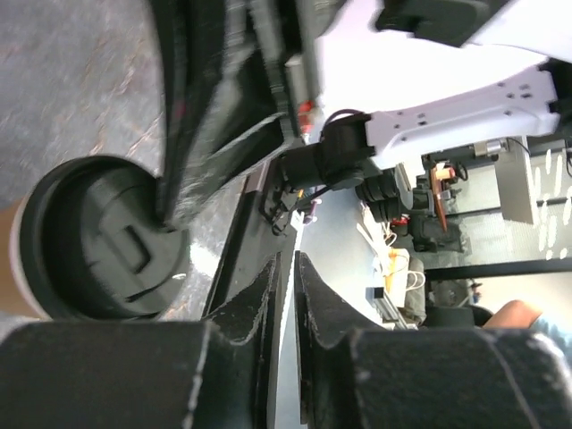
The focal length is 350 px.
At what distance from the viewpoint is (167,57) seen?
0.156 metres

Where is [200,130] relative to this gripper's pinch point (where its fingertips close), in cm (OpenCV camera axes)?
(-3.8, -5.7, 0.6)

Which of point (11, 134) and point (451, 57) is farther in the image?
point (451, 57)

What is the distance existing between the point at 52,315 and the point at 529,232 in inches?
185.36

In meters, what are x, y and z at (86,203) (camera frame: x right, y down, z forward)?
(-0.086, -0.005, 0.146)

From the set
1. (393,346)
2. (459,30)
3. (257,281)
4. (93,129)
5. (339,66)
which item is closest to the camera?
(393,346)

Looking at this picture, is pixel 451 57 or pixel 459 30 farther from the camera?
pixel 451 57

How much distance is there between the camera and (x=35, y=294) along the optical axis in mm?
138

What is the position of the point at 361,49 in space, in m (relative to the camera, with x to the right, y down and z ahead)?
(0.136, -0.321, 0.674)

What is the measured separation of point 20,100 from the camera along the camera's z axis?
0.751ft

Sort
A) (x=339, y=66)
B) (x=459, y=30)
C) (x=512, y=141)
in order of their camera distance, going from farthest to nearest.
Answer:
(x=512, y=141)
(x=339, y=66)
(x=459, y=30)

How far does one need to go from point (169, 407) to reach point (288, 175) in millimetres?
479

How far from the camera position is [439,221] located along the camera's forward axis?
12.408 feet

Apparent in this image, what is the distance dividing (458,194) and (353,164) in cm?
435.6

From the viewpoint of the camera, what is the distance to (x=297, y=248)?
542 mm

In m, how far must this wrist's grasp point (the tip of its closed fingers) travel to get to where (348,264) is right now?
0.612

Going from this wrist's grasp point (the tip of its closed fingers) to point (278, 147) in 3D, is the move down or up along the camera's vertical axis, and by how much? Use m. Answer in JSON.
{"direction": "up", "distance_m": 0.057}

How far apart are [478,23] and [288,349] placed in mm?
413

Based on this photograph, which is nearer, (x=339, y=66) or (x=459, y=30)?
(x=459, y=30)

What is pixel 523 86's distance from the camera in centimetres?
36.6

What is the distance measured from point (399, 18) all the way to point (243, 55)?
118mm

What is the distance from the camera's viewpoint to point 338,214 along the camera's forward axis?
2.404 ft

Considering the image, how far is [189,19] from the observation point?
5.99 inches

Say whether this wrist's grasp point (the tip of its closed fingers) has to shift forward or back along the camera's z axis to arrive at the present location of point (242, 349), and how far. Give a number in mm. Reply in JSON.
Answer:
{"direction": "back", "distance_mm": 92}

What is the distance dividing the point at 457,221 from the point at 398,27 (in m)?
4.428

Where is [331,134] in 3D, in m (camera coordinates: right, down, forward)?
(0.053, -0.107, 0.461)

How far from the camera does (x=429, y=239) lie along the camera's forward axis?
4.028m
